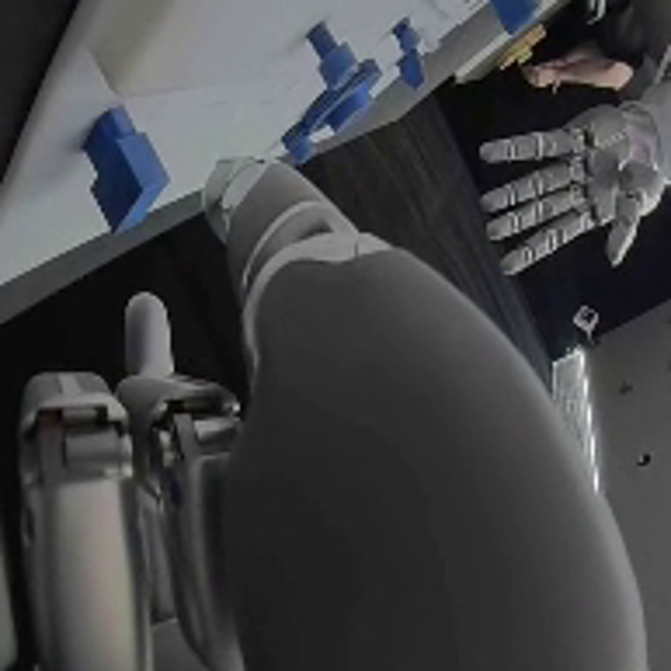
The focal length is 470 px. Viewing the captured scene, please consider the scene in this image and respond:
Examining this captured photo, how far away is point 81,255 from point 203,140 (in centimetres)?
9.0

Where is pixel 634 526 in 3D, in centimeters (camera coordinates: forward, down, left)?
(175.4, 65.0, -130.2)

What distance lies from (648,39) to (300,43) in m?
1.934

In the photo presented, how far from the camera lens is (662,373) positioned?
232.5cm

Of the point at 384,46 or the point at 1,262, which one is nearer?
the point at 1,262

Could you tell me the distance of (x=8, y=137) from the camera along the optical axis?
0.345ft

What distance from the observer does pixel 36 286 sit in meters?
0.216

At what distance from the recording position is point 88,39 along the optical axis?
8.9 cm

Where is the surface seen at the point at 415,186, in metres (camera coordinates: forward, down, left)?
(1.876, -0.488, -0.333)

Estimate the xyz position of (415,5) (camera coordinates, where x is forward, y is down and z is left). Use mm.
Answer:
(238, -148, -48)

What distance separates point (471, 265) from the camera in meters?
2.218

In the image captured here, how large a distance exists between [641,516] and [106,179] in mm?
2266

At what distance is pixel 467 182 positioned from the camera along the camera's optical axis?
9.221 ft

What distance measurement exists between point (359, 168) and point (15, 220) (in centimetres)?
136.7

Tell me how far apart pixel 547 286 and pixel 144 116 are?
3299 millimetres

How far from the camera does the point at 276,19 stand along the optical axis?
4.75 inches

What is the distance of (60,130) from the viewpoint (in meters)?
0.111

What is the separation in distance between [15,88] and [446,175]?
2478mm

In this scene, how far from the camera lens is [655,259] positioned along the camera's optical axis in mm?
2759
